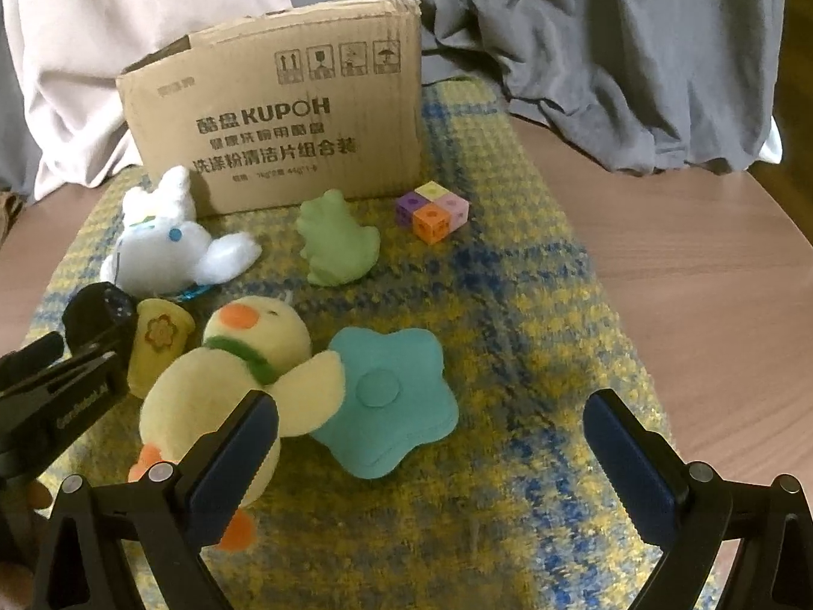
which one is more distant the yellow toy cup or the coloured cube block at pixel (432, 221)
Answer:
coloured cube block
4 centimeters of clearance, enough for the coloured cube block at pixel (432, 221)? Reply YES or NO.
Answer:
YES
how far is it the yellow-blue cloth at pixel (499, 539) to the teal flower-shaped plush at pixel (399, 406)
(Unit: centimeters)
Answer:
8.0
